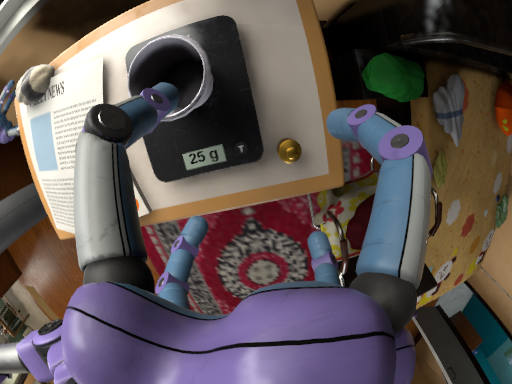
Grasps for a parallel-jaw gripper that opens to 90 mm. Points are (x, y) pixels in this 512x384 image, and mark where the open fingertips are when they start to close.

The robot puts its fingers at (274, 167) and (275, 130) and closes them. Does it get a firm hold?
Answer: No

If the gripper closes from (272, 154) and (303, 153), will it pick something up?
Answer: Yes

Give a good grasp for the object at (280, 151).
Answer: [[274, 162], [301, 136]]

